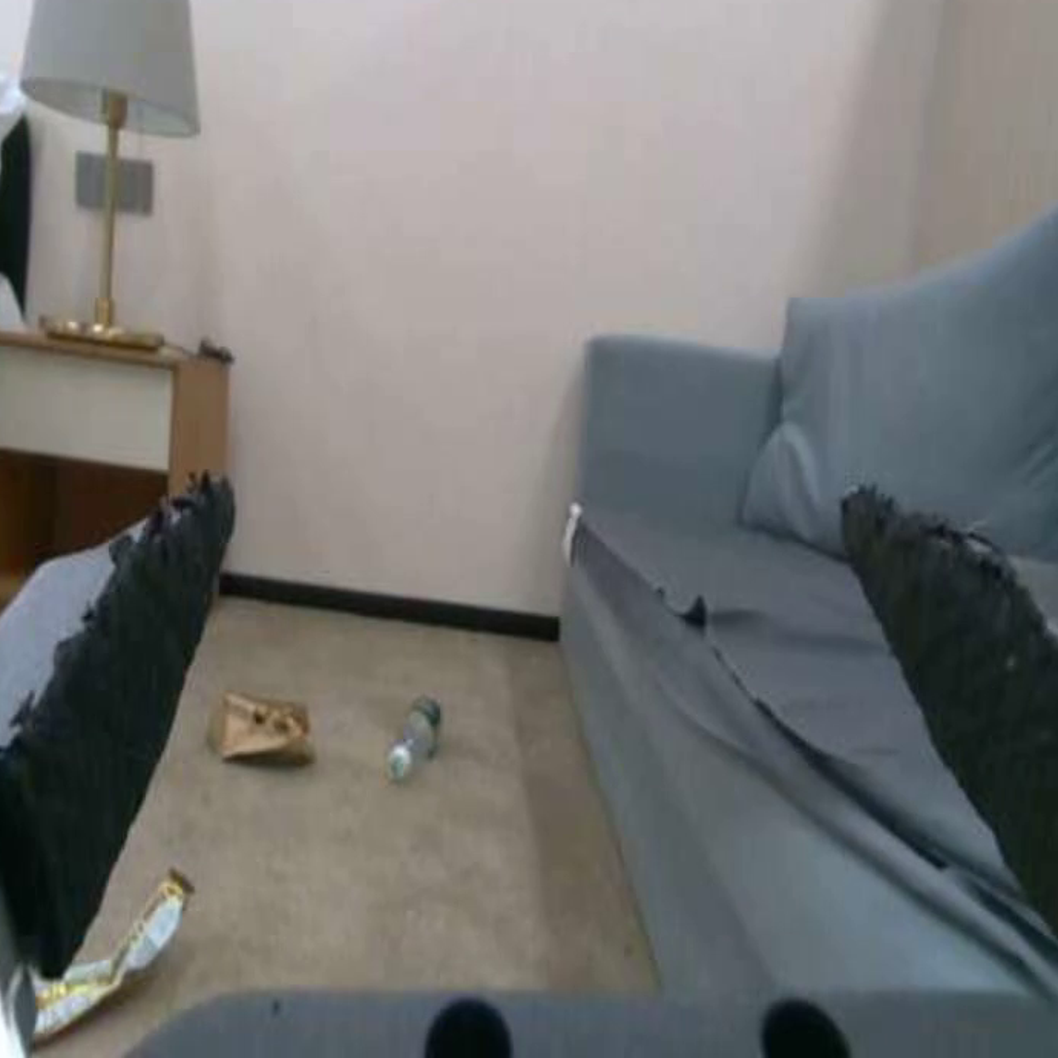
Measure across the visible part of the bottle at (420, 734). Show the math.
Real span: about 14.4 cm
Edges: (396, 781), (438, 702)
Span in the image = sqrt((438 - 396)^2 + (781 - 702)^2) = 89 px
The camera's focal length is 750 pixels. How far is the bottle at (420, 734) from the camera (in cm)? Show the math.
Distance = focal length * real span / span in the image = 750 * 14.4 / 89 = 121.3 cm
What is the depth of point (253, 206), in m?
1.746
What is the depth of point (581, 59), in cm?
172.7
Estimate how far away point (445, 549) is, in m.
1.830
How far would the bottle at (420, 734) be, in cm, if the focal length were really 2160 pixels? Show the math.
Distance = focal length * real span / span in the image = 2160 * 14.4 / 89 = 349.5 cm
